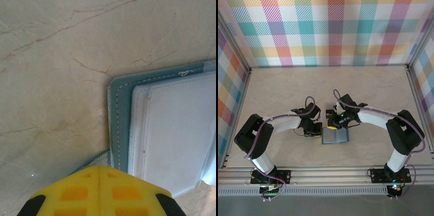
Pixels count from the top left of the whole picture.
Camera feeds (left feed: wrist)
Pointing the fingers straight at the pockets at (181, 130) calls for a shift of 0.05 m to the right and 0.02 m up.
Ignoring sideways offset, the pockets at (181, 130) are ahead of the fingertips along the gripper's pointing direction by 0.02 m.
